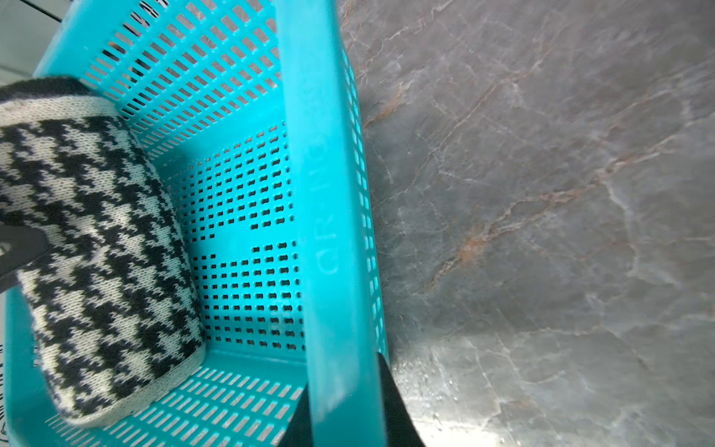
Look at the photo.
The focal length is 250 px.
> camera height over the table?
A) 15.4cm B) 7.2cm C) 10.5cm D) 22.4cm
A
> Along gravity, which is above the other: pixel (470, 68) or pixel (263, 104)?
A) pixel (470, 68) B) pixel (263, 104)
B
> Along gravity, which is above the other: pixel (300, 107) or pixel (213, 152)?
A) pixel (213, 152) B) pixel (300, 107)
B
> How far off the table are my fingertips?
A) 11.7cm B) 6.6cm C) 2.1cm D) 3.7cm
B
